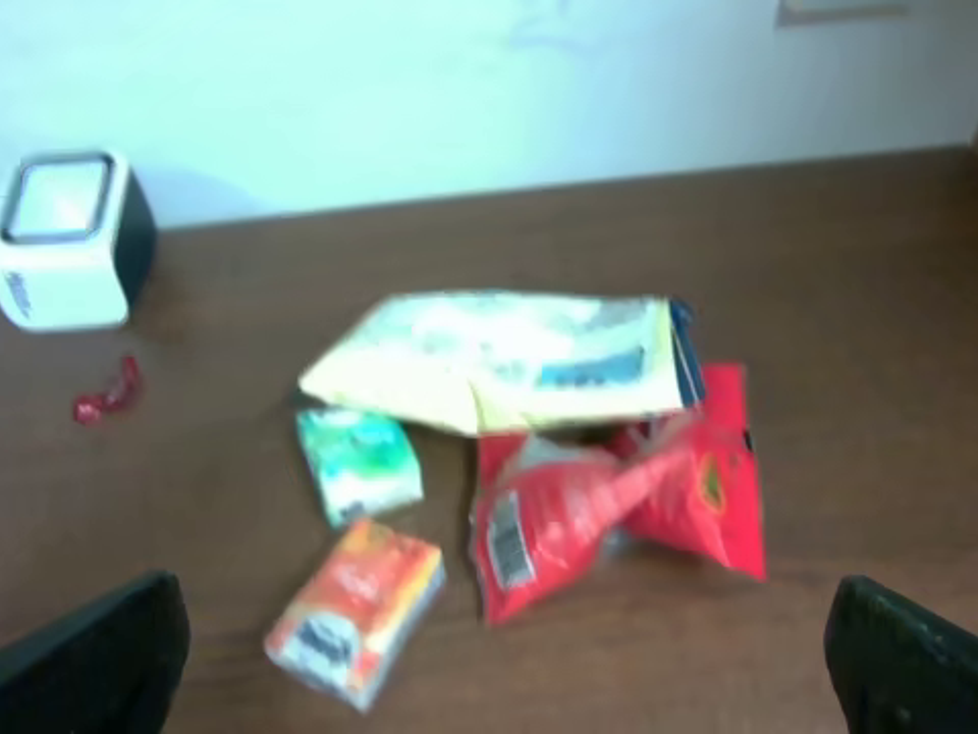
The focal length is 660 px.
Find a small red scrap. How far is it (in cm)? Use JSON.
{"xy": [121, 394], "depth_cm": 44.3}
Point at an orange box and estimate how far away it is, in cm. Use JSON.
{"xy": [357, 608], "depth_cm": 29.5}
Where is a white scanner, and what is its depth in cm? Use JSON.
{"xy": [60, 241], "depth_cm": 47.2}
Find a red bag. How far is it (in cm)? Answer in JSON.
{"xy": [612, 508], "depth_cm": 29.9}
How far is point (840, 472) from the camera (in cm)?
38.0
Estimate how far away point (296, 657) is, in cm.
28.2
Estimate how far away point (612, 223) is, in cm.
58.5
